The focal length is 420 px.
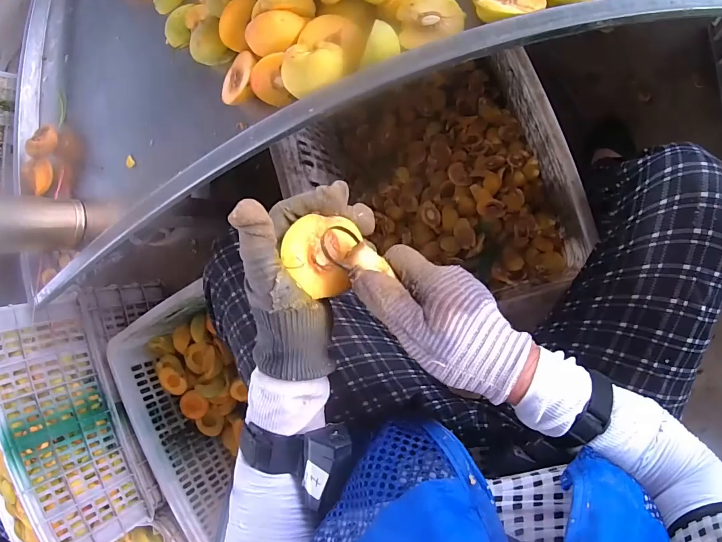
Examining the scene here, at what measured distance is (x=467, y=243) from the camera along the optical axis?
0.60 m

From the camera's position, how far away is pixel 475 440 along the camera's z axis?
0.33 meters

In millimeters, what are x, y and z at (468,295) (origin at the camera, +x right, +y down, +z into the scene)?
(73, 16, 277)

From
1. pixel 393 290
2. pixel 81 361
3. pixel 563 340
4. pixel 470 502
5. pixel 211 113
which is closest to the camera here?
pixel 470 502

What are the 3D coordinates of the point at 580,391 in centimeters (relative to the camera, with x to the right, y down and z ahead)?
(15.4, 8.1, 25.3)

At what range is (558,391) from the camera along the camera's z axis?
0.25 meters

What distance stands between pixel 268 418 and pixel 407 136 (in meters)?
0.58

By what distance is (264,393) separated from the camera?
294mm

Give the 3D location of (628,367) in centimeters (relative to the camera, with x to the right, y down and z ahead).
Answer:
(21.4, 7.1, 27.6)

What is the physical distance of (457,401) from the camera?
1.280 ft

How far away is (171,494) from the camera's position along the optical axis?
2.193 ft

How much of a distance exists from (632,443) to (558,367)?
0.09 metres

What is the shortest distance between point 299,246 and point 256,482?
18.8cm

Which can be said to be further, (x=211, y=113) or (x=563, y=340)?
(x=211, y=113)

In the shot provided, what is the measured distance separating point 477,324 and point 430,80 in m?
0.61

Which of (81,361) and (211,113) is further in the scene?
(81,361)

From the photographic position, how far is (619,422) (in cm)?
24.4

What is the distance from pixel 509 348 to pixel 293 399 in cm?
16.2

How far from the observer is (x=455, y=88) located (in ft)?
2.30

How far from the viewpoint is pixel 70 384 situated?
657 mm

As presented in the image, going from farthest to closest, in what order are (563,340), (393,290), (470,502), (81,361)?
(81,361) > (563,340) > (393,290) > (470,502)

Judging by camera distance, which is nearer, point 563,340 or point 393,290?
point 393,290

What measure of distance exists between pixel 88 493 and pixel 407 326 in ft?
2.37
